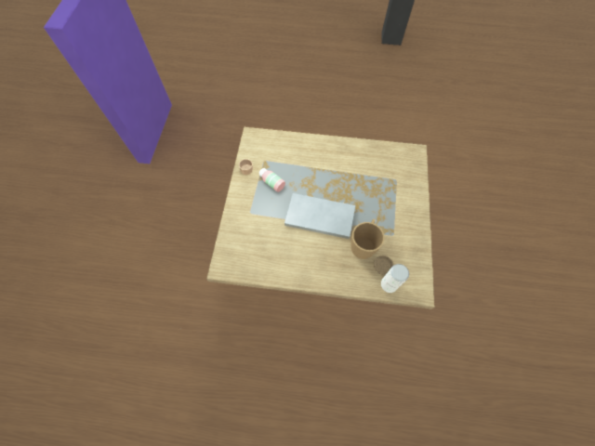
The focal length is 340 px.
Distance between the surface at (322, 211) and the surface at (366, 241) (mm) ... 183 mm
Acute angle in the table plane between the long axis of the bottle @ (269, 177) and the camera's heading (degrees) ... 48°
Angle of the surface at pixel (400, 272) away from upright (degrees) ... 90°
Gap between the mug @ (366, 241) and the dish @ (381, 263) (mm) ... 13 mm
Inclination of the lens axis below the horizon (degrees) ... 64°
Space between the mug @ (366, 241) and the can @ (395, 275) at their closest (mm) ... 71 mm
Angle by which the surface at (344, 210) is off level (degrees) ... 0°
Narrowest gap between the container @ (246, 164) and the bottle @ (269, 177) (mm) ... 36 mm
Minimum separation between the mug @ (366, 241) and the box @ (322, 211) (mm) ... 11 mm
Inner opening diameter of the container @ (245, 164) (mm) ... 46 mm
